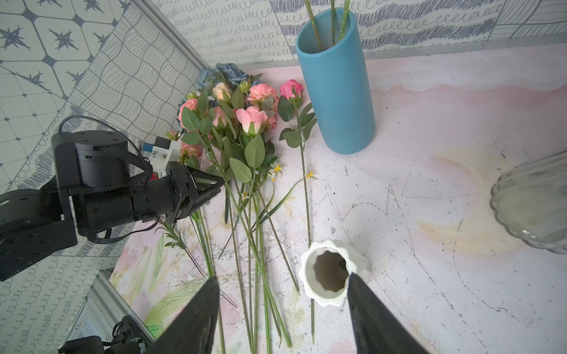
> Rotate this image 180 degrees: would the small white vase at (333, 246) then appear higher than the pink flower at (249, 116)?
yes
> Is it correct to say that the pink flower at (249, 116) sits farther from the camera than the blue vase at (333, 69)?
yes
